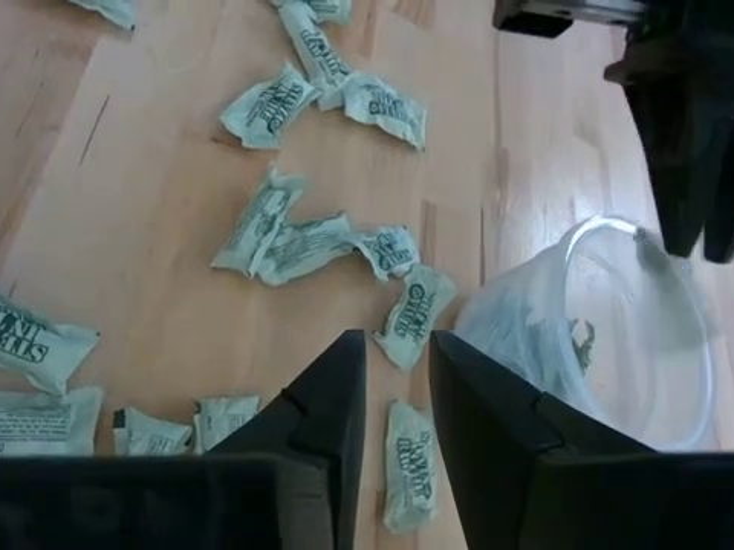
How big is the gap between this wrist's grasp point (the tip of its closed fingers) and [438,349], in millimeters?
13

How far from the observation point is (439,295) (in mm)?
262

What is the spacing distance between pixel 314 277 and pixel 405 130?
10.9 centimetres

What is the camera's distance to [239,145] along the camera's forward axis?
0.236 m

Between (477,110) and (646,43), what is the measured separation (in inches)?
6.37

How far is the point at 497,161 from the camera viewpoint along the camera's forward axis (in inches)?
12.94

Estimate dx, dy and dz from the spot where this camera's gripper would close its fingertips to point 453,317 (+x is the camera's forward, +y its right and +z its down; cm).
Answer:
(16.3, 3.7, 0.5)

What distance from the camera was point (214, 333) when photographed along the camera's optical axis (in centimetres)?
20.6

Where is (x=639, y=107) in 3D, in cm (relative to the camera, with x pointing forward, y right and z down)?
(20.2, 11.1, -6.8)

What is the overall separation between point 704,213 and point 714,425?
10.40 inches

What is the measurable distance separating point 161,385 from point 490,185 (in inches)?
8.86

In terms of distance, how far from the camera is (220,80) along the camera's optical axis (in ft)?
0.790

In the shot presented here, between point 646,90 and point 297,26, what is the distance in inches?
6.84

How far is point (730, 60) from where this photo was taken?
0.521 ft

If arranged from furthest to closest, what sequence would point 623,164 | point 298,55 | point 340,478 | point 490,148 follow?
point 623,164 > point 490,148 > point 298,55 > point 340,478

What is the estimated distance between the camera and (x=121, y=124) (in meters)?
0.210

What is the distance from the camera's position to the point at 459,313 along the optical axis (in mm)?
270

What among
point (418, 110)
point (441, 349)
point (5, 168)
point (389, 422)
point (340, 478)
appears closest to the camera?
point (340, 478)

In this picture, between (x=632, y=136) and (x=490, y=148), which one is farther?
(x=632, y=136)

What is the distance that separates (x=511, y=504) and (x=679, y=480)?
1.30 inches

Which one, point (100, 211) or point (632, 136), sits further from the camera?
point (632, 136)

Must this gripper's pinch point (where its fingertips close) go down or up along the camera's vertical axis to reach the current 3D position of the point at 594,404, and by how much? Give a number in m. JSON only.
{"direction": "down", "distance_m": 0.030}

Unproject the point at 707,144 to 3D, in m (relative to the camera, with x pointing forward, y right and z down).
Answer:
(0.174, 0.119, -0.046)

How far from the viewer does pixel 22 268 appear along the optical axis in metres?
0.178

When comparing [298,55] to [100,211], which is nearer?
[100,211]

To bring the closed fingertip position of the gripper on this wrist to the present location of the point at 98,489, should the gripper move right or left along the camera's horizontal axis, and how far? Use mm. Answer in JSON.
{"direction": "left", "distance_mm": 29}

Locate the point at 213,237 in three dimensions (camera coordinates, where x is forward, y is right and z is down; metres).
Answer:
(0.217, -0.067, -0.016)
